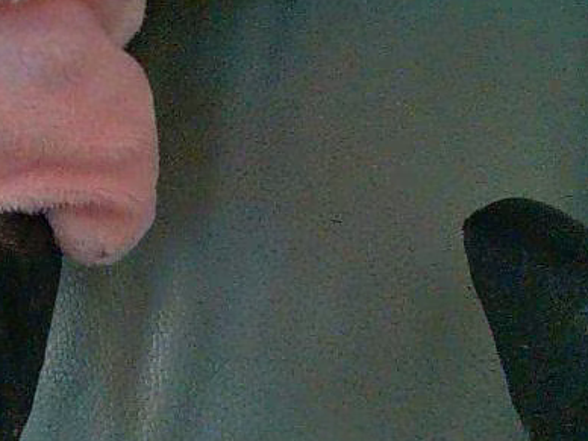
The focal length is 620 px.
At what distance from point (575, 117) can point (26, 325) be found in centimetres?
15.4

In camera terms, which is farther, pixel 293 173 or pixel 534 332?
pixel 293 173

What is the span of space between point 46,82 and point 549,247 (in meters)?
0.07

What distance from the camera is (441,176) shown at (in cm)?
15.5

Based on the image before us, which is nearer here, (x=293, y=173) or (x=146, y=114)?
(x=146, y=114)

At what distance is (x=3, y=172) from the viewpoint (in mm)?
80

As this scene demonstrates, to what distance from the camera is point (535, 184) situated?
0.16 m

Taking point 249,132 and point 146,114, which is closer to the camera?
point 146,114

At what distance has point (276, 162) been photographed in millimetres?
145

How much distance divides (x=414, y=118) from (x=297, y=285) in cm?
5.3

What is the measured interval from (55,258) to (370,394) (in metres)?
0.08

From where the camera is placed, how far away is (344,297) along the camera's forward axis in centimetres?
14.2

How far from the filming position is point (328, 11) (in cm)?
16.2

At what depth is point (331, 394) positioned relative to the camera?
0.14 m

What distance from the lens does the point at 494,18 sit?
0.576 ft

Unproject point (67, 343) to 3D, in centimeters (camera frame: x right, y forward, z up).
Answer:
(-4.7, 12.3, -2.6)

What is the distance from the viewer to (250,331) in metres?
0.14

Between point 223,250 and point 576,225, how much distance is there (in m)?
0.07

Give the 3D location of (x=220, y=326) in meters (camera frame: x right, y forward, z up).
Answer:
(-0.016, 0.134, -0.023)

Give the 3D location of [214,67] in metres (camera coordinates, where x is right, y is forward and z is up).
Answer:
(-0.020, 0.146, 0.038)

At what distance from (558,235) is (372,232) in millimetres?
64
